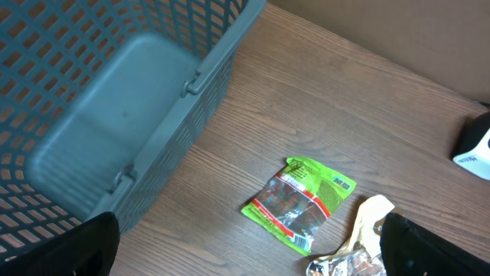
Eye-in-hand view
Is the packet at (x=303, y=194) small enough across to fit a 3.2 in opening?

no

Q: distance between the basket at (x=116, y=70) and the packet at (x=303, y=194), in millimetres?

444 mm

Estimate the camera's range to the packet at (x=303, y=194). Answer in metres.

0.443 m

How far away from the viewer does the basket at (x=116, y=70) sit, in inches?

20.0 in

